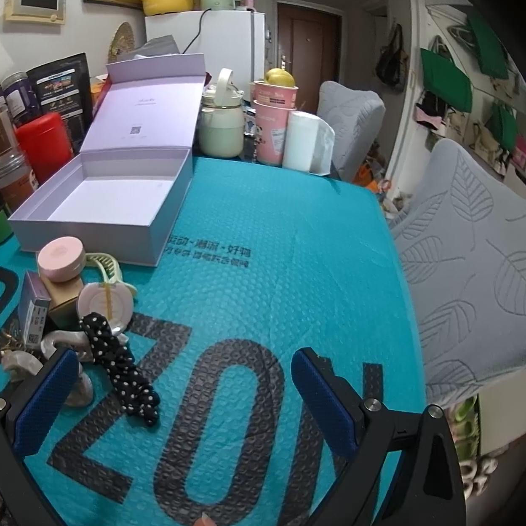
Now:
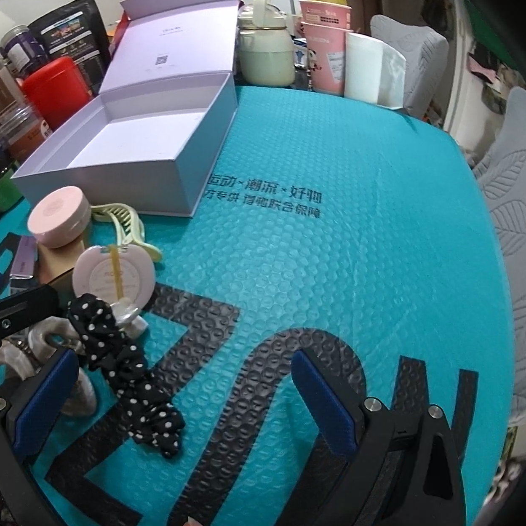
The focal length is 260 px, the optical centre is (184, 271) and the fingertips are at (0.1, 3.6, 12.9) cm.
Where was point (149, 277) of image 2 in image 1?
[129, 306]
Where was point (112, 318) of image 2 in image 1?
[109, 329]
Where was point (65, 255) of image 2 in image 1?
[65, 288]
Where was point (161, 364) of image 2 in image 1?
[139, 365]
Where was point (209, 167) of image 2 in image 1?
[168, 229]
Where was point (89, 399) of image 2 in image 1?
[87, 390]
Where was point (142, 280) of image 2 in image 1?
[125, 308]
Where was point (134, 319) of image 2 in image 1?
[120, 334]
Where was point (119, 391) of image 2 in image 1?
[116, 376]
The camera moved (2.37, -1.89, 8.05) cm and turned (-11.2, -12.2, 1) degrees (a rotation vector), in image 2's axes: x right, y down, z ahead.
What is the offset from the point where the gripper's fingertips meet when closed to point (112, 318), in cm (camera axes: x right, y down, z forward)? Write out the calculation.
In image 1: (109, 329)
Lens distortion: small
Corrected for the turn = (109, 329) rotated by (11.2, 12.2, -1) degrees = (168, 277)
Parallax in x = 168 - 112 = 56 px
Pixels from centre = 168 - 184 = -16 px
Depth = (focal length * move right - pixels from centre * move ahead) / parallax = (260 * 2.37 - (-16) * 8.05) / 56 = (616.2 - (-128.8)) / 56 = 745 / 56 = 13.3 cm
Right of the camera: about -3.8 cm
Down from the camera: about 2.5 cm
From the fingertips = (right, down, depth) - fingertips = (-3.8, 2.5, 13.3) - (0.1, 3.6, 12.9) = (-3.9, -1.1, 0.4) cm
Is that point where the fingertips would close? maybe
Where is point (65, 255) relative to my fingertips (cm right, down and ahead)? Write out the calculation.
In image 1: (65, 288)
Lens distortion: small
Corrected for the turn = (65, 288) rotated by (11.2, 12.2, -1) degrees = (126, 239)
Parallax in x = 126 - 65 = 61 px
Pixels from centre = 126 - 184 = -58 px
Depth = (focal length * move right - pixels from centre * move ahead) / parallax = (260 * 2.37 - (-58) * 8.05) / 61 = (616.2 - (-466.9)) / 61 = 1083.1 / 61 = 17.8 cm
Right of the camera: about -8.8 cm
Down from the camera: about -1.2 cm
From the fingertips = (right, down, depth) - fingertips = (-8.8, -1.2, 17.8) - (0.1, 3.6, 12.9) = (-8.9, -4.8, 4.9) cm
Is that point where the fingertips would close? no
